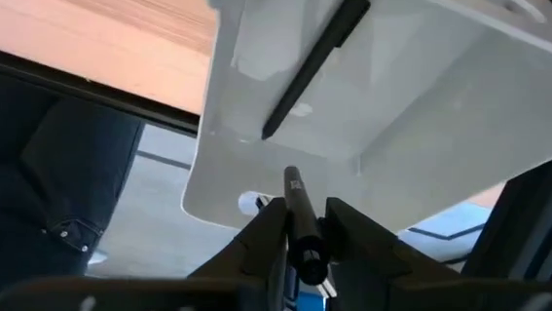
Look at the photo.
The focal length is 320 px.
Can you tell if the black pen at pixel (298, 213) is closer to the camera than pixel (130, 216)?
Yes.

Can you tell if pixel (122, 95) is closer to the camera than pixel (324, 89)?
No.

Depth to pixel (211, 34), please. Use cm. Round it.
Pixel (211, 34) is at a depth of 19 centimeters.

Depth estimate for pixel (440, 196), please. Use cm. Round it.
As far as I can tell, pixel (440, 196) is 17 centimeters from the camera.

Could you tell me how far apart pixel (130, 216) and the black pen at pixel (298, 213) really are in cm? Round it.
As the crow flies, pixel (130, 216) to the black pen at pixel (298, 213) is 301 centimeters.

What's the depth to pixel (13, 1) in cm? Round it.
In this image, the depth of pixel (13, 1) is roughly 19 centimeters.

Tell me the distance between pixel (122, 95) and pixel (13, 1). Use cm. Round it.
Pixel (13, 1) lies at a distance from pixel (122, 95) of about 9 centimeters.

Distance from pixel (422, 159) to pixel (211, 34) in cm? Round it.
The 3D distance between pixel (211, 34) and pixel (422, 159) comes to 15 centimeters.

